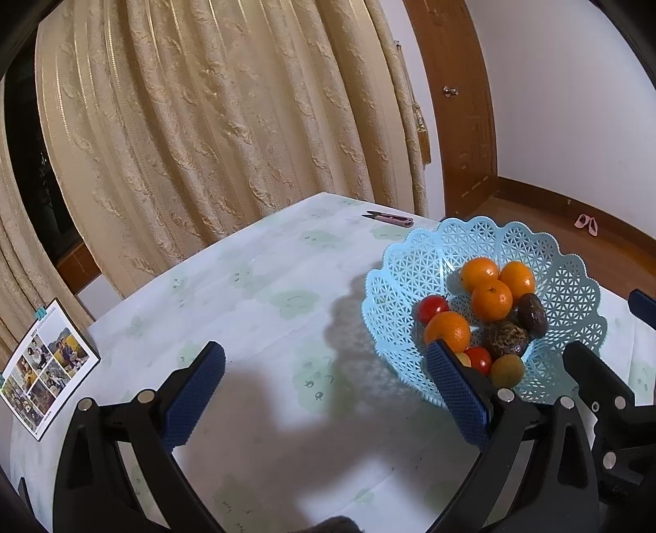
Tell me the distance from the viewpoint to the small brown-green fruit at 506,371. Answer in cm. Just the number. 13.1
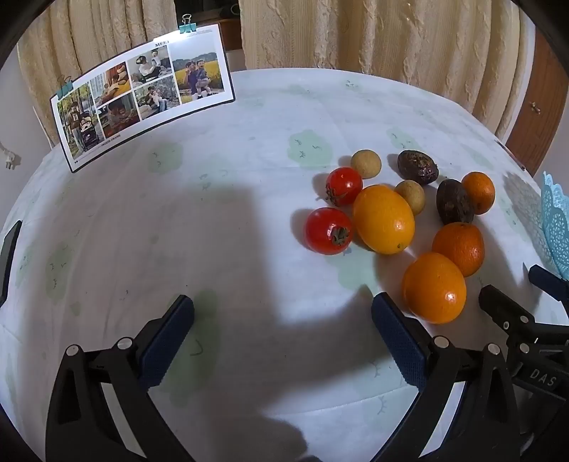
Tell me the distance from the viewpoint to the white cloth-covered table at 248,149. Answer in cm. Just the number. 19.8
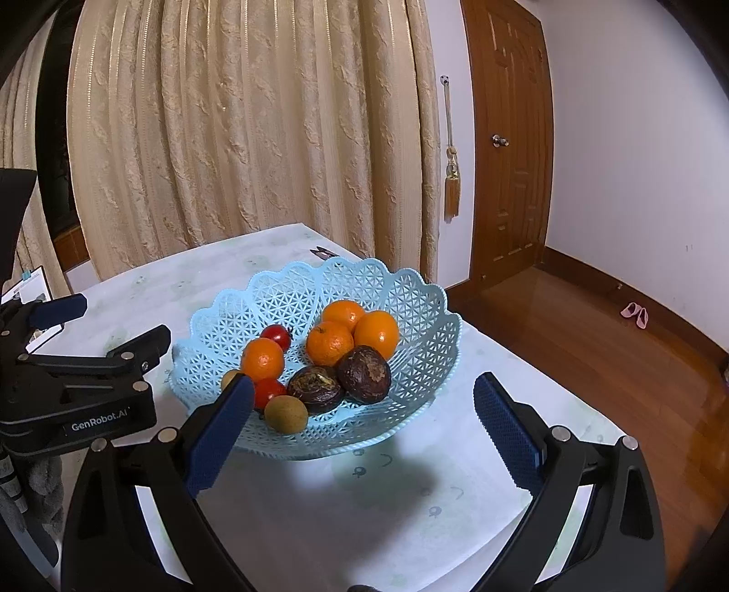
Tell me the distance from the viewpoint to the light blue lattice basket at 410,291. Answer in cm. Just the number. 24.5
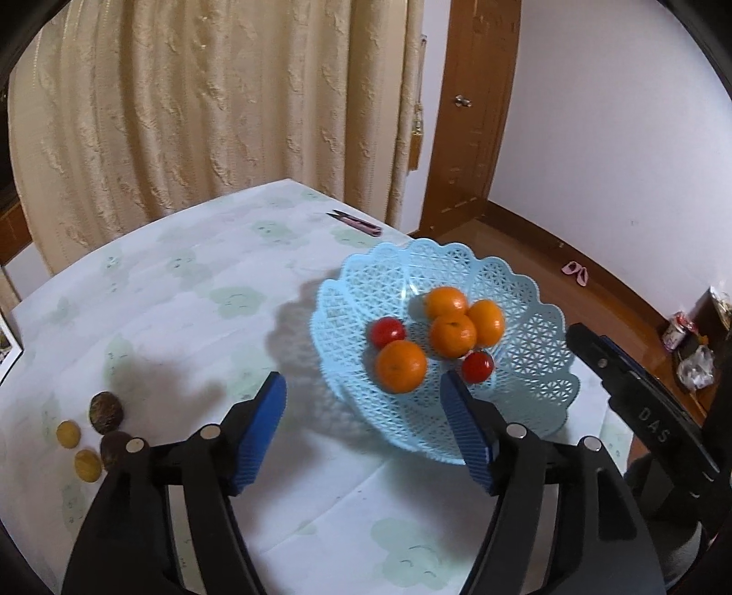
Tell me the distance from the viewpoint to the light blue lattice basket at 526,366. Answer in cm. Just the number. 21.4
